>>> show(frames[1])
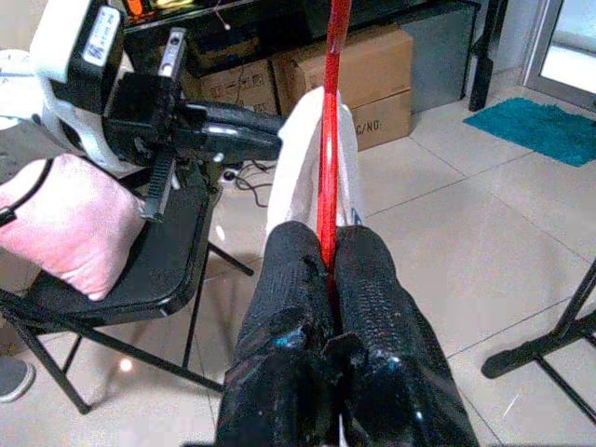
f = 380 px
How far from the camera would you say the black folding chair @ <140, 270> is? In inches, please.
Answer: The black folding chair @ <140, 270> has a depth from the camera of 32.3 inches.
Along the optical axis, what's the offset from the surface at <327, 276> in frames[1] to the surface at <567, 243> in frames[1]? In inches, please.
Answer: With the surface at <327, 276> in frames[1] set to zero depth, the surface at <567, 243> in frames[1] sits at 39.3 inches.
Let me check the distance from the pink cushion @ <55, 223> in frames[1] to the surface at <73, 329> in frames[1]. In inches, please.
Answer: Between the pink cushion @ <55, 223> in frames[1] and the surface at <73, 329> in frames[1], the distance is 8.9 inches.
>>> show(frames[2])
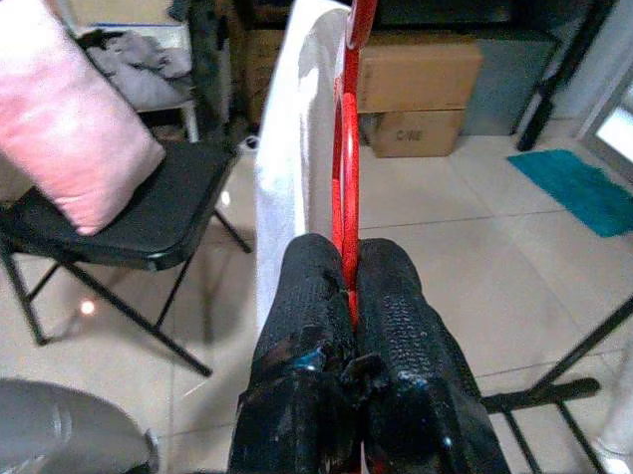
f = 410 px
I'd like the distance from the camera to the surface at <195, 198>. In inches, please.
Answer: Relative to the camera, the surface at <195, 198> sits at a depth of 34.6 inches.
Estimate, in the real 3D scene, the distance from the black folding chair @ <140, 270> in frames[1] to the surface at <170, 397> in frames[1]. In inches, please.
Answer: Measured point to point, the black folding chair @ <140, 270> in frames[1] and the surface at <170, 397> in frames[1] are 15.6 inches apart.
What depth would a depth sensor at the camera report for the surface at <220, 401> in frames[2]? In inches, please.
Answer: The estimated depth of the surface at <220, 401> in frames[2] from the camera is 36.6 inches.
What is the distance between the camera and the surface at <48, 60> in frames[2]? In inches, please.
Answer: In camera coordinates, the surface at <48, 60> in frames[2] has a depth of 26.2 inches.
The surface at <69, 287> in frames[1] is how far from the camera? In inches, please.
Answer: The z-distance from the camera to the surface at <69, 287> in frames[1] is 32.1 inches.
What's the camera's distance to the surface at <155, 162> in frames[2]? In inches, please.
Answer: The surface at <155, 162> in frames[2] appears at a camera distance of 35.4 inches.
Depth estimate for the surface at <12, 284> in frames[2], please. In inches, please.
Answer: The surface at <12, 284> in frames[2] lies at roughly 34.4 inches from the camera.
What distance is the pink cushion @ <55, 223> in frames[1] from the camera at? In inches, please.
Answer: Judging by eye, the pink cushion @ <55, 223> in frames[1] is 27.8 inches from the camera.
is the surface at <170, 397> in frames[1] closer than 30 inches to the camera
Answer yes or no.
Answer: No
